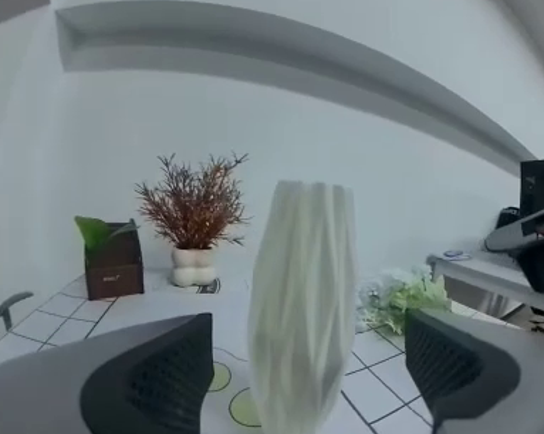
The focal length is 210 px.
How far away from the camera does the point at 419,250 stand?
81.6 centimetres

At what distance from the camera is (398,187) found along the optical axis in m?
0.763

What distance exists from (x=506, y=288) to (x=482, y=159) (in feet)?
2.660

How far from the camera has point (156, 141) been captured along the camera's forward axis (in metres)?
0.615

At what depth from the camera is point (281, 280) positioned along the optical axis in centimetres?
11.4

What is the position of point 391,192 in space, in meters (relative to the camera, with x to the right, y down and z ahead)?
(0.471, -0.101, 0.759)

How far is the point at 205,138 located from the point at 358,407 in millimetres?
702

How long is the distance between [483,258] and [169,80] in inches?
62.21

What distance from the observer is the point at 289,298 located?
0.112 meters

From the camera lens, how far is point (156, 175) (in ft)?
2.048

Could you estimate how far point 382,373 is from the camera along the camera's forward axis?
201mm

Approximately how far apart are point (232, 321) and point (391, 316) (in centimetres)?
25.4

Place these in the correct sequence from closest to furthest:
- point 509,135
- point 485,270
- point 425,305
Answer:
point 425,305, point 485,270, point 509,135

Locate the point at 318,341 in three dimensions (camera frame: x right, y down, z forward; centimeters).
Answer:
(2.4, 7.0, 10.8)

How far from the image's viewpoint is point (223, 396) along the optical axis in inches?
7.26

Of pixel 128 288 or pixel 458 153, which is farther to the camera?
pixel 458 153

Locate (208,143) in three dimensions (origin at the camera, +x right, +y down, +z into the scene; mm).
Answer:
(-198, -220, 640)

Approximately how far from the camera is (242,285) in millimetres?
474

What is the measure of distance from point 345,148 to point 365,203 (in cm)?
22.0

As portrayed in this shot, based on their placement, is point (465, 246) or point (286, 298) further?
point (465, 246)

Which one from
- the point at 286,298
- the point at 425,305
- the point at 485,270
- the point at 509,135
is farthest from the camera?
the point at 509,135

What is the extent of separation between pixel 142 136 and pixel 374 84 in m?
0.844

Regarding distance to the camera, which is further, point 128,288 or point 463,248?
point 463,248
